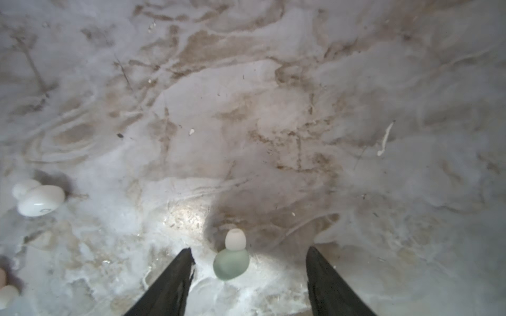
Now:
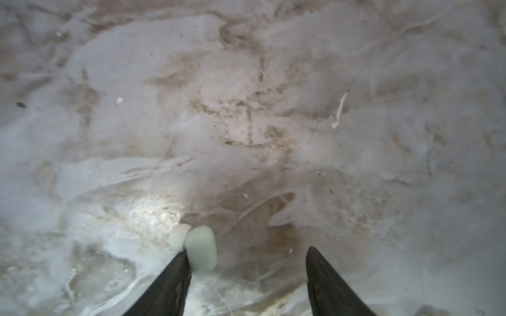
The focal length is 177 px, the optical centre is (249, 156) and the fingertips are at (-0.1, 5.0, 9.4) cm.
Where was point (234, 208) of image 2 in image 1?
[283, 224]
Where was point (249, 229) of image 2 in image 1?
[296, 244]
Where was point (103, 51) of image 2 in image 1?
[181, 92]
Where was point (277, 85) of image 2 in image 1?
[325, 117]
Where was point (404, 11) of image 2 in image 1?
[454, 45]
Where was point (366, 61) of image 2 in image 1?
[413, 93]
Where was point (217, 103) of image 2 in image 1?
[270, 133]
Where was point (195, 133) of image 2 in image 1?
[251, 158]
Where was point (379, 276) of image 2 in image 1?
[425, 300]
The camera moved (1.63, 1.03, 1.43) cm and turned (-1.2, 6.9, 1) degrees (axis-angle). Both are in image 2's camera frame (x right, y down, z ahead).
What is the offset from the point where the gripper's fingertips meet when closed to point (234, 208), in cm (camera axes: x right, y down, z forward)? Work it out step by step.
In image 1: (283, 224)
Lens distortion: small
Corrected for the turn = (283, 224) rotated by (1.2, -6.9, -1) degrees = (262, 218)
Parallax in x = 262 - 234 = 28 px
Pixels from centre = 262 - 249 = 13 px
Depth = (focal length * move right - pixels from centre * move ahead) / parallax = (177 * 1.63 - 13 * 1.43) / 28 = (288.51 - 18.59) / 28 = 269.92 / 28 = 9.6 cm
Right of the camera ≈ -0.8 cm
Down from the camera ≈ 2.6 cm
From the fingertips = (right, down, depth) - fingertips = (-0.8, 2.6, 9.6) - (-0.1, 5.0, 9.4) = (-0.7, -2.4, 0.2) cm
Would the fingertips close on that exact spot? no
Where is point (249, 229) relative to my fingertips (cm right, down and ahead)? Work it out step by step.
In image 1: (296, 244)
Lens distortion: small
Corrected for the turn = (296, 244) rotated by (1.2, -6.9, -1) degrees = (275, 237)
Parallax in x = 275 - 249 = 26 px
Pixels from centre = 275 - 249 = 26 px
Depth = (focal length * move right - pixels from centre * move ahead) / parallax = (177 * 1.63 - 26 * 1.43) / 26 = (288.51 - 37.18) / 26 = 251.33 / 26 = 9.7 cm
Right of the camera ≈ 0.0 cm
Down from the camera ≈ 3.7 cm
From the fingertips = (right, down, depth) - fingertips = (0.0, 3.7, 9.7) - (-0.1, 5.0, 9.4) = (0.1, -1.3, 0.3) cm
Would the fingertips close on that exact spot? maybe
